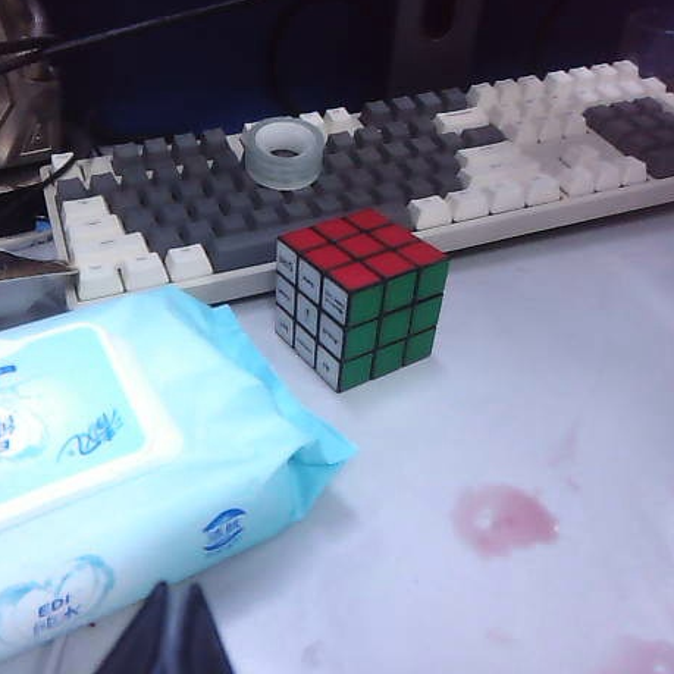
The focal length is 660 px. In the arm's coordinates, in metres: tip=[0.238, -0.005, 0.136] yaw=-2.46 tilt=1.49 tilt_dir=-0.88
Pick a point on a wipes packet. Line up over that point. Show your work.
Wipes packet: pixel (11, 467)
Spot straight below the gripper: below the picture
Gap right in the picture: about -0.067 m
Gap up in the picture: about 0.088 m
Picture right, in the arm's axes = (cos(yaw), sin(yaw)) = (cos(-2.46), sin(-2.46)) = (-0.777, -0.630)
Picture up, in the arm's axes = (-sin(yaw), cos(yaw)) = (0.630, -0.777)
Move = gap right * picture right + gap up * picture up = -0.067 * (-0.777, -0.630) + 0.088 * (0.630, -0.777) = (0.107, -0.026) m
Goal = tip + move = (0.238, -0.005) + (0.107, -0.026) = (0.345, -0.031) m
Length of the move = sqrt(0.107^2 + (-0.026)^2) = 0.110 m
Lined up already (within 0.02 m)? 0.110 >= 0.02, so no
